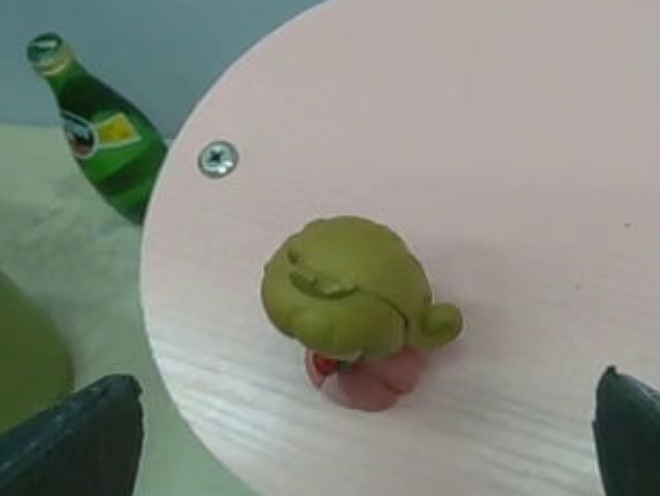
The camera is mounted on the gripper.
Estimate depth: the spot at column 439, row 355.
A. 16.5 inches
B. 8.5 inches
B. 8.5 inches
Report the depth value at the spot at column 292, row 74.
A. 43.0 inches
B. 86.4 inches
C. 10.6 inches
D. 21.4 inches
C. 10.6 inches
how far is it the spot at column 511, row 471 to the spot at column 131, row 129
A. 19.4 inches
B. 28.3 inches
A. 19.4 inches
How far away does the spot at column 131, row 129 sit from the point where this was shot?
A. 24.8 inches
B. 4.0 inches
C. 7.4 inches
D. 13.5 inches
A. 24.8 inches
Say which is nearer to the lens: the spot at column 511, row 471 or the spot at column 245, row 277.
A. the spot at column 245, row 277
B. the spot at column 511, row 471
B. the spot at column 511, row 471
